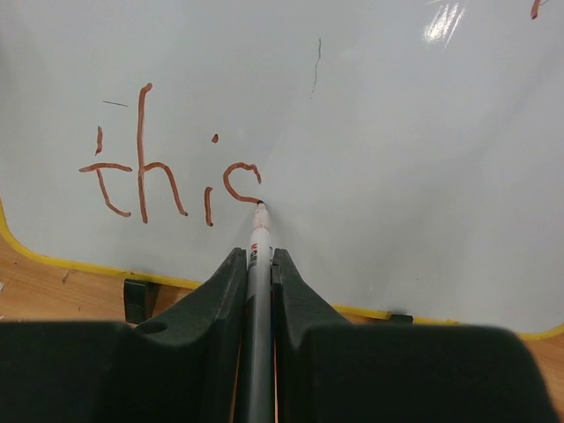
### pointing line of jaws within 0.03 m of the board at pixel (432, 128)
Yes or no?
No

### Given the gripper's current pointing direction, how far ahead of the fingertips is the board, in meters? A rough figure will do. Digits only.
0.06

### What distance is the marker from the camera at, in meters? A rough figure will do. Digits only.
0.09

